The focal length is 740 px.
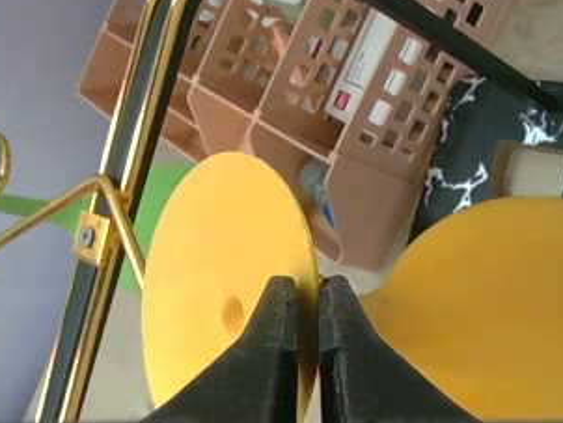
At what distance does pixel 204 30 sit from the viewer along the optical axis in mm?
617

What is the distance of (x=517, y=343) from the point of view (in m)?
0.176

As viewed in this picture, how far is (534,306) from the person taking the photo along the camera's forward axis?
177mm

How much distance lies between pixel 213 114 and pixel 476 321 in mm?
410

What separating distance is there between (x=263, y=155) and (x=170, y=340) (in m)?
0.337

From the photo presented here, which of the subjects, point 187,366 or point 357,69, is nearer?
point 187,366

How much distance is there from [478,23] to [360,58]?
0.082 meters

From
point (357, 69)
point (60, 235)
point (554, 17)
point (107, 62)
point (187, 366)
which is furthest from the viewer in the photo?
point (60, 235)

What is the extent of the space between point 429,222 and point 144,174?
26.5 cm

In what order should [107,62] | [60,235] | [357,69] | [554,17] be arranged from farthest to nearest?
[60,235] > [107,62] > [357,69] > [554,17]

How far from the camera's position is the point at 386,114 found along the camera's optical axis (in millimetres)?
451

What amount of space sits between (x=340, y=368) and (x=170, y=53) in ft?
0.529

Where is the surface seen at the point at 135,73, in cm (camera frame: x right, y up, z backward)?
(-4.7, 4.4, -23.8)

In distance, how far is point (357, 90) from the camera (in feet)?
1.630

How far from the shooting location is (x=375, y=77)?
431 mm

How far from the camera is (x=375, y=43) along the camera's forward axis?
495 mm

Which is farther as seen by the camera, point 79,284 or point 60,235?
point 60,235

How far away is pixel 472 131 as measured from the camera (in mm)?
454

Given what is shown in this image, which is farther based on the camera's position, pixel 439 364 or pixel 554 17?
pixel 554 17

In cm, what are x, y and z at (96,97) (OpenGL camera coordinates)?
(-16.6, 10.2, -66.4)

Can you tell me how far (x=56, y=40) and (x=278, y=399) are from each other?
67.2 cm

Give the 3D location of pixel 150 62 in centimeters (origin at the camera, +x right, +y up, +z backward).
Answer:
(-4.2, 4.7, -23.4)

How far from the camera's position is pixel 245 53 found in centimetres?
56.1
